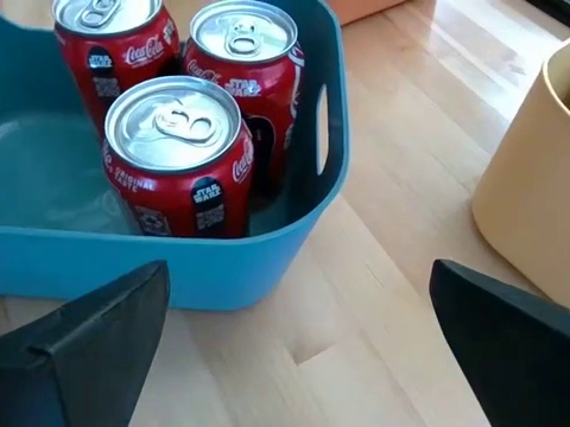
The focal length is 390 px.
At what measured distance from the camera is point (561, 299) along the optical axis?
24.9 cm

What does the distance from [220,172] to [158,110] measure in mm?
38

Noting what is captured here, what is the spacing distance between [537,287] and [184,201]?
0.816 ft

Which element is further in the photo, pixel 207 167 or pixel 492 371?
pixel 207 167

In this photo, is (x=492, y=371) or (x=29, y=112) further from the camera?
(x=29, y=112)

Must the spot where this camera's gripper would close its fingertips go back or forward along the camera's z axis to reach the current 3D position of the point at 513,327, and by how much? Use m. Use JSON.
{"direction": "back", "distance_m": 0.030}

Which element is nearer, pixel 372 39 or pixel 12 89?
pixel 12 89

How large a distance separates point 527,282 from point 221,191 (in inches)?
9.08

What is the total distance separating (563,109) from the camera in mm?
186

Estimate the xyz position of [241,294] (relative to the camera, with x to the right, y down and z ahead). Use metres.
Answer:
(-0.022, 0.042, 0.197)

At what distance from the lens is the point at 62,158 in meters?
0.29

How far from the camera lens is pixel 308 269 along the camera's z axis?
26.0cm

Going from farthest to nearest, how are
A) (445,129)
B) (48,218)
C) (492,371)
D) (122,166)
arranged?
1. (445,129)
2. (48,218)
3. (122,166)
4. (492,371)

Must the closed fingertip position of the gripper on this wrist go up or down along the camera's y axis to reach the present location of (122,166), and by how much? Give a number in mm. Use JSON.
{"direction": "up", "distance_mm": 37}

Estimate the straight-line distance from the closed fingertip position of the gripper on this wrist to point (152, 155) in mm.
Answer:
80

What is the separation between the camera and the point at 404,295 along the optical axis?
0.840ft

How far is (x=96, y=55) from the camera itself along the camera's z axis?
18.6 cm

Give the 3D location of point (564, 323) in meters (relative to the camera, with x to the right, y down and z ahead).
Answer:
(0.051, 0.020, 0.071)

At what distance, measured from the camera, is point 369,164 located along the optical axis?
0.32 meters

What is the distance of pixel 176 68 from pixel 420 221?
199mm

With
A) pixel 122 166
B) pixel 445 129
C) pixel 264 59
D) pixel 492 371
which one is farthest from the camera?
pixel 445 129

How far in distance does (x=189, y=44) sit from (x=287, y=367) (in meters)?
0.18

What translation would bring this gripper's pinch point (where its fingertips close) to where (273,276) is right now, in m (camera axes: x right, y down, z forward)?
(-0.012, 0.013, 0.082)

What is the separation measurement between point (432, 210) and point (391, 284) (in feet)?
0.24

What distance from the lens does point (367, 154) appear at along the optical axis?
1.058 feet

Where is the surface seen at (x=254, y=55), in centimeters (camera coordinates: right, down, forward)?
(-1.4, -7.5, 18.3)

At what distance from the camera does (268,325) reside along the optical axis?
9.33 inches
